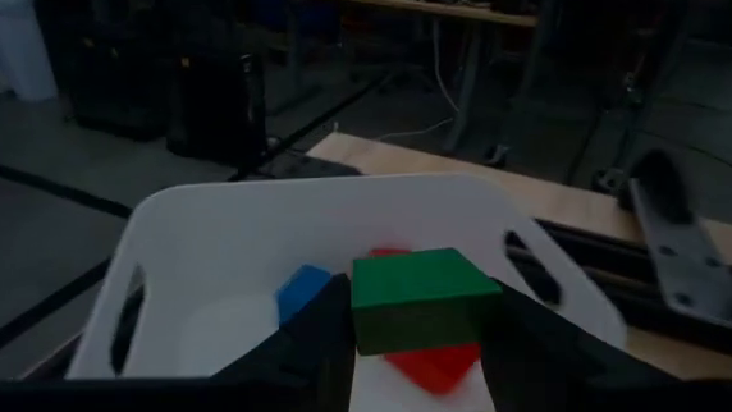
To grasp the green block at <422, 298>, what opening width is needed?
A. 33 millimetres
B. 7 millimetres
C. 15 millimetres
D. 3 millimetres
A
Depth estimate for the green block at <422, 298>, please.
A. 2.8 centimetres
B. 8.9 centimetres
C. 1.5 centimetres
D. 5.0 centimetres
B
